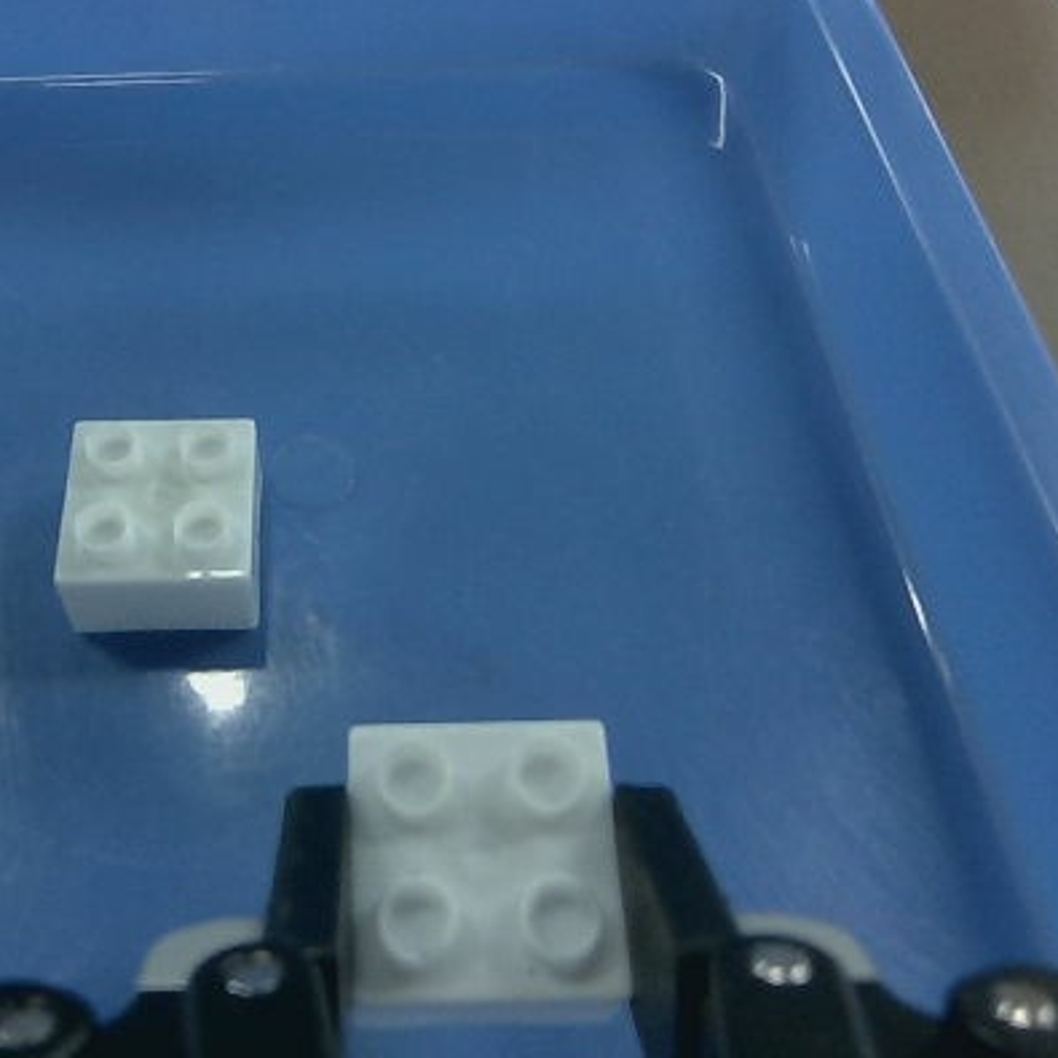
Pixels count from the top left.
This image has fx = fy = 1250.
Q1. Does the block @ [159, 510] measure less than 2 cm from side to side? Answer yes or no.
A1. No.

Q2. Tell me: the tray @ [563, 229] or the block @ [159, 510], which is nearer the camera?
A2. The block is nearer the lens.

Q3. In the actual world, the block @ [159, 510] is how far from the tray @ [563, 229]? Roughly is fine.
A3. My estimate is 12 cm.

